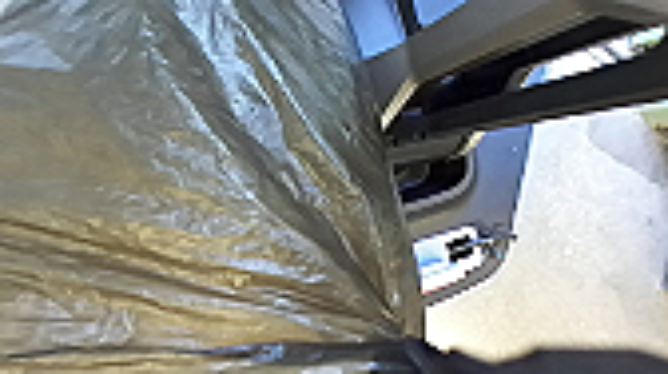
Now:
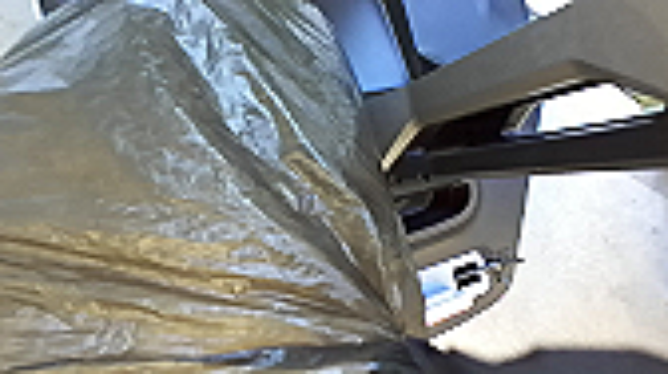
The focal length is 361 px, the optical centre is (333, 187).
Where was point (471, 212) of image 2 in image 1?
[467, 185]
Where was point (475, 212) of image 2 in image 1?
[471, 186]
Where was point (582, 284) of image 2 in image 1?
[575, 271]
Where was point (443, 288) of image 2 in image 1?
[435, 260]
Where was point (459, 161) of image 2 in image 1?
[456, 115]
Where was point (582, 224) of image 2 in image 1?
[578, 212]
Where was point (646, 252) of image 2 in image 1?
[640, 242]
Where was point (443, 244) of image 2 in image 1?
[438, 216]
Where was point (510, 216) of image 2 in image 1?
[507, 192]
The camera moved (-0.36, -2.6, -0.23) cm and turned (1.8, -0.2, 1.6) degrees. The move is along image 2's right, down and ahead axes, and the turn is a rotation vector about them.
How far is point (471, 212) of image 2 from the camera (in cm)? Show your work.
Match in image 1: (467, 185)
Lens distortion: small
Corrected for the turn = (467, 185) rotated by (-1.8, 0.2, -1.6) degrees = (469, 193)
Shift in y = 193 - 212 = -19 px
Pixels from centre = 193 - 187 = 6 px
Depth = (focal length × move down - pixels from centre × move ahead) / shift = (361 × (-2.6) - 6 × (-0.23)) / (-19) = (-938.6 - (-1.38)) / (-19) = -937.22 / (-19) = 49.3 cm
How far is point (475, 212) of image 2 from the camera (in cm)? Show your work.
Match in image 1: (471, 186)
Lens distortion: small
Corrected for the turn = (471, 186) rotated by (-1.8, 0.2, -1.6) degrees = (473, 193)
Shift in y = 193 - 212 = -19 px
Pixels from centre = 193 - 187 = 6 px
Depth = (focal length × move down - pixels from centre × move ahead) / shift = (361 × (-2.6) - 6 × (-0.23)) / (-19) = (-938.6 - (-1.38)) / (-19) = -937.22 / (-19) = 49.3 cm
